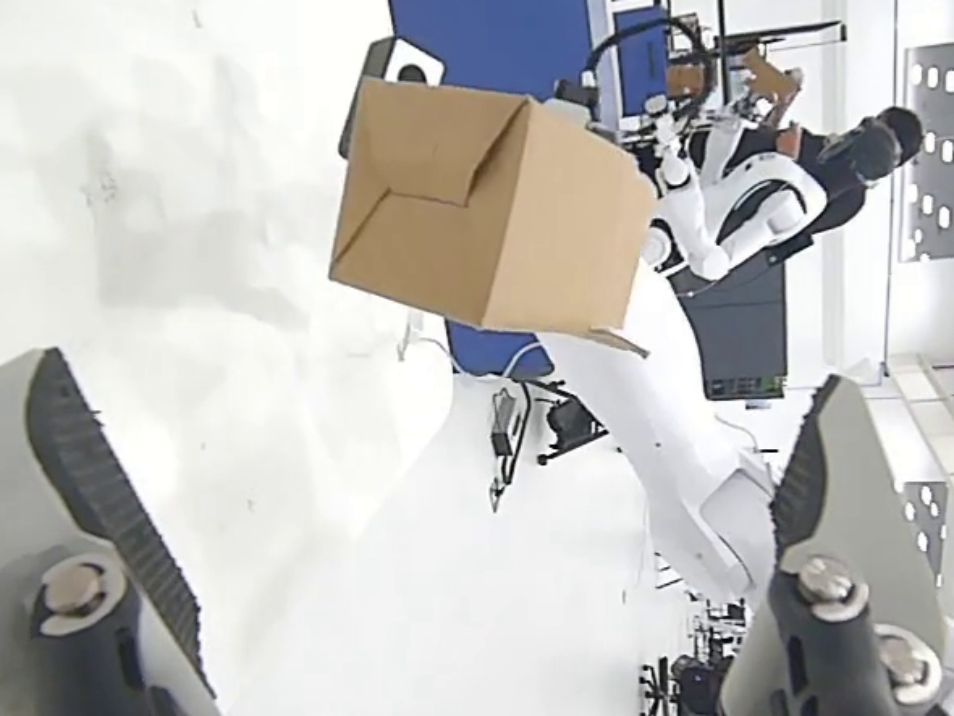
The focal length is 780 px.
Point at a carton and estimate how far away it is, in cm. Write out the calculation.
Location: (489, 204)
Opposite edges: (475, 326), (514, 93)
Span in pixels = sqrt((514 - 475)**2 + (326 - 93)**2) = 236 px
True span ~ 8.1 cm
Distance = focal length * true span / span in pixels = 780 * 8.1 / 236 = 26.8 cm
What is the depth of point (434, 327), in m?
0.759
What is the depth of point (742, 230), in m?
2.393
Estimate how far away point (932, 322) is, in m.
7.391
